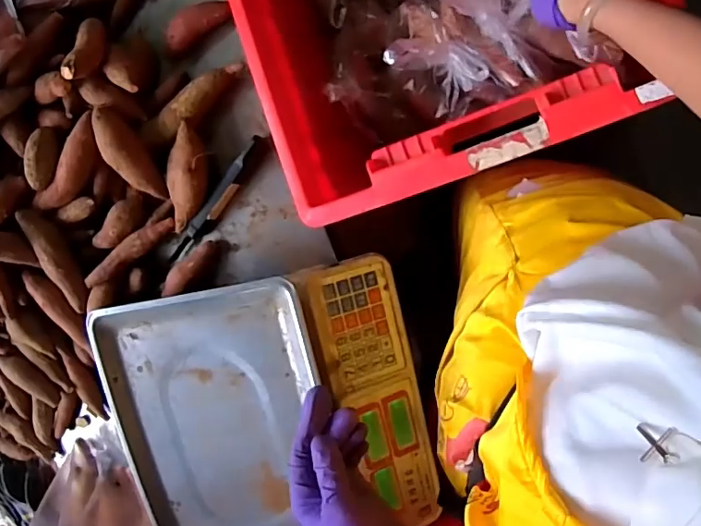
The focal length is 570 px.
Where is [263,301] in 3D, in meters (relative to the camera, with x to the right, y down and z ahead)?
(-0.085, 0.039, 0.553)

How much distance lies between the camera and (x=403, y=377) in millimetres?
609

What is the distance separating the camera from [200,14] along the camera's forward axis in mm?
586

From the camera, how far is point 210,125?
630 millimetres

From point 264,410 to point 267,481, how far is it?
0.088 metres

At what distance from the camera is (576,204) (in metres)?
0.445

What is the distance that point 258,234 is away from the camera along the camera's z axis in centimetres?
64.7

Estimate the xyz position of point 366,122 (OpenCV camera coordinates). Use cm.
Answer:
(2.0, -17.9, 71.4)

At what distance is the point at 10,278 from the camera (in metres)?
0.635

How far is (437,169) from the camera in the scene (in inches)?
20.17

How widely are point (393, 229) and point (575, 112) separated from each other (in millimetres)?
694

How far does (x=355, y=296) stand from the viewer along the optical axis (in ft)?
1.926

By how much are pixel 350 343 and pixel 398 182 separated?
0.172 metres

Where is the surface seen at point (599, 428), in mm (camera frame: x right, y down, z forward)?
(98, 68, 204)

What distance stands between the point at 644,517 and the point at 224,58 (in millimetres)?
609

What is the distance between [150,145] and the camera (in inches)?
23.98
